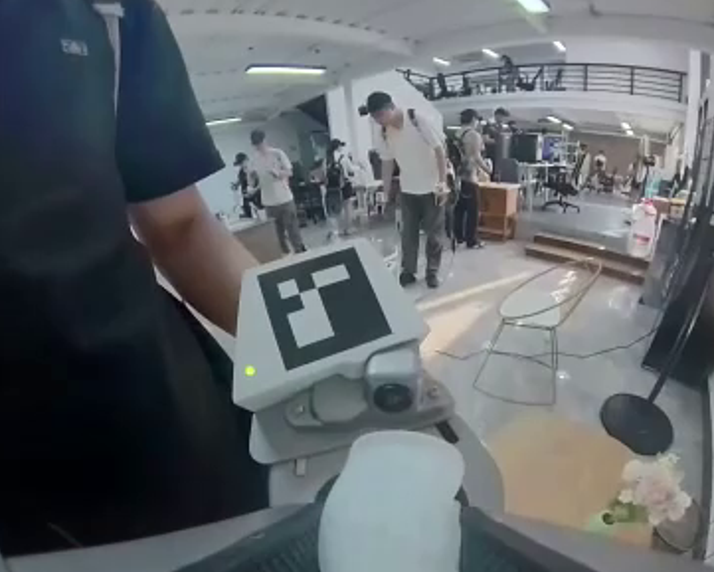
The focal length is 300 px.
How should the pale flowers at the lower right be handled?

They should be held gently by the stems or their container so that the petals are not crushed.

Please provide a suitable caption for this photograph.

A device bearing a black-and-white marker is seen up close in a busy, open workspace.

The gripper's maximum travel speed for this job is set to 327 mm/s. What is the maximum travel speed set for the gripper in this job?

The maximum travel speed is set to 327 mm/s.

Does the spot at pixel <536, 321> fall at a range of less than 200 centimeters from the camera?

yep

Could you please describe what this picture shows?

The picture shows a wide-angle view of a bright indoor workspace, with a person in dark clothing beside a pale device bearing a black-and-white marker, several people standing farther back, a wire-framed chair, and pale flowers at the lower right.

